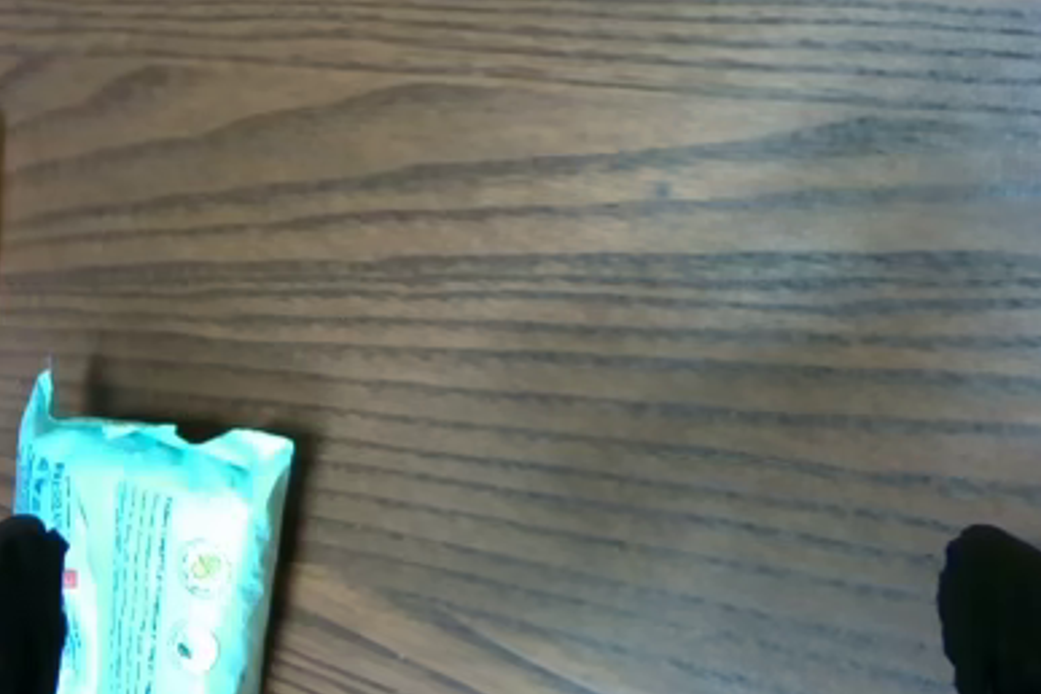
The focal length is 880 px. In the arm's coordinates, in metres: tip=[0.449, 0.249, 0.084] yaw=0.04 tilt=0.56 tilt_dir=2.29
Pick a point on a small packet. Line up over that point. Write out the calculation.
Small packet: pixel (160, 504)
Going straight down, the gripper lands at: (687, 416)
Gap right in the image ≈ -0.116 m
Gap up in the image ≈ -0.024 m
Image right, in the arm's axes = (cos(yaw), sin(yaw)) = (cos(0.04), sin(0.04)) = (0.999, 0.040)
Image up, in the arm's axes = (-sin(yaw), cos(yaw)) = (-0.040, 0.999)
Move = gap right × image right + gap up × image up = -0.116 × (0.999, 0.040) + (-0.024) × (-0.040, 0.999) = (-0.115, -0.029) m
New position = tip + move = (0.449, 0.249) + (-0.115, -0.029) = (0.334, 0.220) m
Length of the move = √((-0.115)² + (-0.029)²) = 0.119 m
Lined up before the move (within 0.02 m)? 0.119 ≥ 0.02, so no
